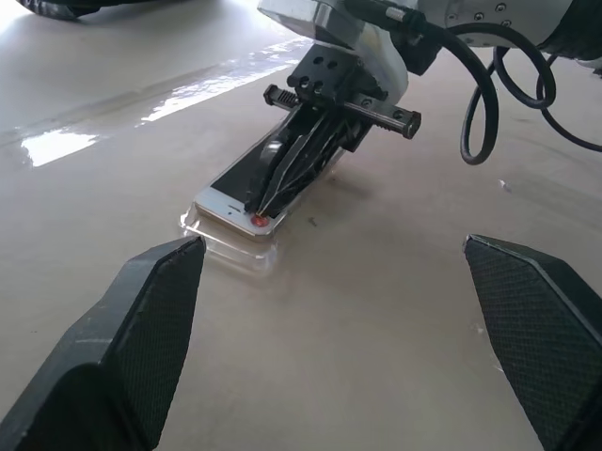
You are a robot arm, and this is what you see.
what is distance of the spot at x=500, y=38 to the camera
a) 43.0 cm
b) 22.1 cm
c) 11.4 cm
b) 22.1 cm
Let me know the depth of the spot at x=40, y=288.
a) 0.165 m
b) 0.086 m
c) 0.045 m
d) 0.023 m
a) 0.165 m
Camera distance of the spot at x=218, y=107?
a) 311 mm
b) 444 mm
a) 311 mm
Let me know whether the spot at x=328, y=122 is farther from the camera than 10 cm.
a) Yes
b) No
a) Yes
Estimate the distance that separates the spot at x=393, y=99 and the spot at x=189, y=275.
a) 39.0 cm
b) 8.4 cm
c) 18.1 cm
c) 18.1 cm
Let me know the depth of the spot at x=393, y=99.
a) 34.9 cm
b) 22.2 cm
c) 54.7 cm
b) 22.2 cm
